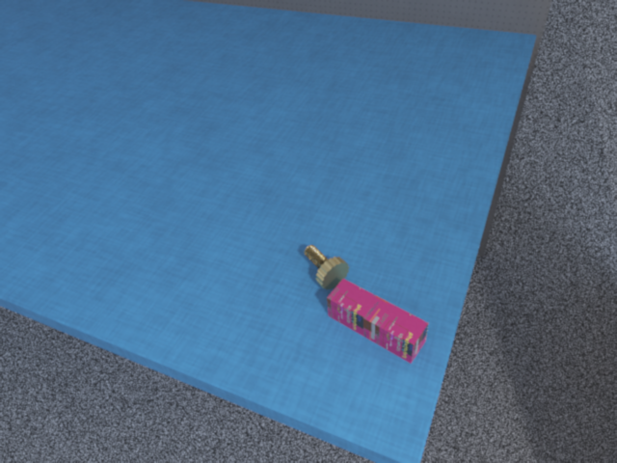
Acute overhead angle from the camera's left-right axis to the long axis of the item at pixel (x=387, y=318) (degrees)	37 degrees
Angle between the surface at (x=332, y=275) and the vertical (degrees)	1 degree
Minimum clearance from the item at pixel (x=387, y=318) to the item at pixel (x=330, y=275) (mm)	17 millimetres
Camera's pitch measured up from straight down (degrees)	44 degrees
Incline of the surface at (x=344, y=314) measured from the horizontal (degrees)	90 degrees
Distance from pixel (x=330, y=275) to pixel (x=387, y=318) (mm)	85 millimetres
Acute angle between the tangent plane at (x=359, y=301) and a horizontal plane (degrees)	0 degrees
